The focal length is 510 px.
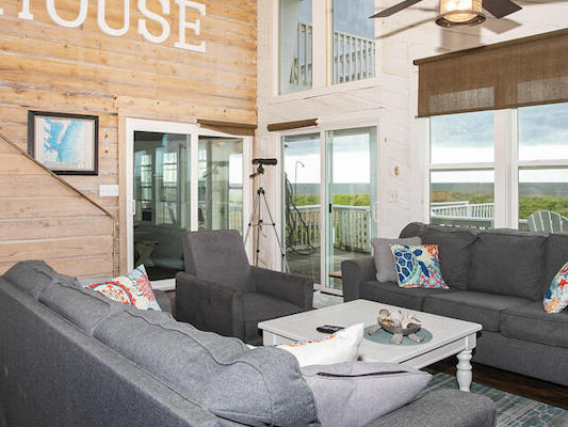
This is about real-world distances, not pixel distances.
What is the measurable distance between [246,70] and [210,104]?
74 centimetres

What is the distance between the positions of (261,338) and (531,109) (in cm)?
301

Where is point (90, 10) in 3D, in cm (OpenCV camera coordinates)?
(-196, -205, 507)

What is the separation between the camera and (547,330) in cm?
325

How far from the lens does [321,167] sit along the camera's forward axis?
602cm

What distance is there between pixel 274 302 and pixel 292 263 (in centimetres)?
261

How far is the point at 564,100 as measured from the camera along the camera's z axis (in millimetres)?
4042

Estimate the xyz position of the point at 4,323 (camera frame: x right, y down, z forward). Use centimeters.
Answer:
(-119, 47, 221)

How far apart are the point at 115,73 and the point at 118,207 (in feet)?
4.62

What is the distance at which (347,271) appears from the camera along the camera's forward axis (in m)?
4.36

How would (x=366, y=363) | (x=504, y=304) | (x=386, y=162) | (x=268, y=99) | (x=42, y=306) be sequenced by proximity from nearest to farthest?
(x=366, y=363) < (x=42, y=306) < (x=504, y=304) < (x=386, y=162) < (x=268, y=99)

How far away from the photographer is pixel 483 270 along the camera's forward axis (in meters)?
4.07

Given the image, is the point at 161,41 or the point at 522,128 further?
the point at 161,41

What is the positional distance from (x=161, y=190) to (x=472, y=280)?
343 centimetres

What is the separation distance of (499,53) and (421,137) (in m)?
1.04

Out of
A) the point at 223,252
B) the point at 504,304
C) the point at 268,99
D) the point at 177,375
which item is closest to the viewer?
the point at 177,375

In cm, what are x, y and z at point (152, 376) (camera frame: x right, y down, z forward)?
(-33, 40, 129)

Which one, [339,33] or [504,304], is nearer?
[504,304]

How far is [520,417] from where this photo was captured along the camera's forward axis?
2.86 metres

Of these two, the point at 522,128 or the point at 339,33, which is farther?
the point at 339,33

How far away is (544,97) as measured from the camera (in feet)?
13.6

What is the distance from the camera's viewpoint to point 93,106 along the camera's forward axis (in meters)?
5.14

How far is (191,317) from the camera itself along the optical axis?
12.6 feet
